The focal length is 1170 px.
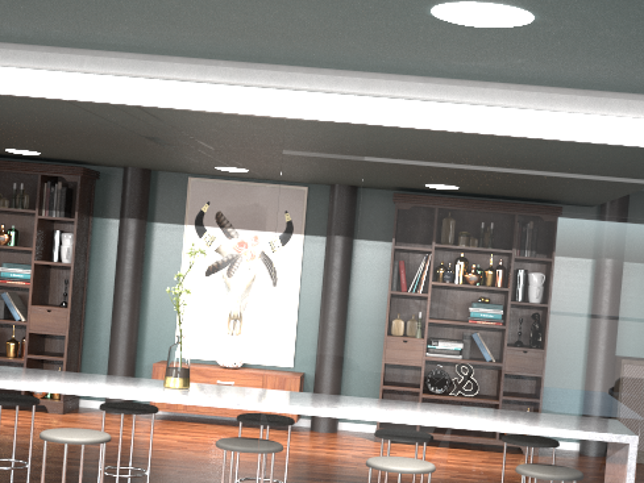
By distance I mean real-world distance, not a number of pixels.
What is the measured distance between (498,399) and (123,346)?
623 cm

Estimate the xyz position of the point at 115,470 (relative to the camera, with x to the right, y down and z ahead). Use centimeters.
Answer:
(-128, 142, 729)

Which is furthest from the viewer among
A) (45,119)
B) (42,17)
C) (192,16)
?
(45,119)

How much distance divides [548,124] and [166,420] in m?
6.31

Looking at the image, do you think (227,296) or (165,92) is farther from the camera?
(227,296)

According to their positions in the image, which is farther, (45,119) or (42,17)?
(45,119)

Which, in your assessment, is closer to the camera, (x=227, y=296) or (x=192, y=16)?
(x=192, y=16)

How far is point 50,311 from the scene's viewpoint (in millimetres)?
9908

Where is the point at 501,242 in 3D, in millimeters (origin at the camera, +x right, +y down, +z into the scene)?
(597, 4, 3868)

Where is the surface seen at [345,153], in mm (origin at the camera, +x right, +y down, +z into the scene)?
(81, -295, 3931)

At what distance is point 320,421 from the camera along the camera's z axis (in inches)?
154

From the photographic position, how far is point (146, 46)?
372 cm

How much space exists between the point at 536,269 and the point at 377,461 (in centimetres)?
84

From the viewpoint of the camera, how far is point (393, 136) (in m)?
3.91

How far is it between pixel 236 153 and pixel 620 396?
4.05 m

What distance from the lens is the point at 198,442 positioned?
855cm

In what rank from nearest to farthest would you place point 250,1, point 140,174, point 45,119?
point 250,1
point 45,119
point 140,174

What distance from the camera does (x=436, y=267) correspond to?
12.7 feet

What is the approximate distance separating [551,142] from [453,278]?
56cm

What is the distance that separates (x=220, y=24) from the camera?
324cm

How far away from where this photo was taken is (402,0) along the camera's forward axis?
273 cm

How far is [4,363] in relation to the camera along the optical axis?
32.6 feet

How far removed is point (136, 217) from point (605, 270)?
20.9 ft
